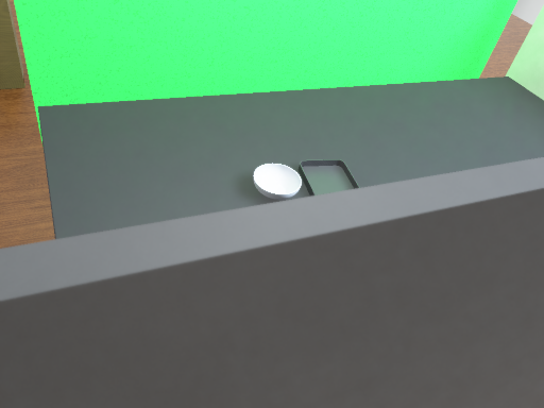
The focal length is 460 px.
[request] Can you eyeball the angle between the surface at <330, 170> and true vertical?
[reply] 87°
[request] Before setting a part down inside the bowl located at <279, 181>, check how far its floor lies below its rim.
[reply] 1.2 inches
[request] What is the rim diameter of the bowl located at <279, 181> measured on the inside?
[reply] 3.7 inches
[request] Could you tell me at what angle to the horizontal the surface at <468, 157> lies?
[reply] 0°
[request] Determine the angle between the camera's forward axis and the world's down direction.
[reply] 49°
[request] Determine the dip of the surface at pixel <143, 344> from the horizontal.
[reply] 90°
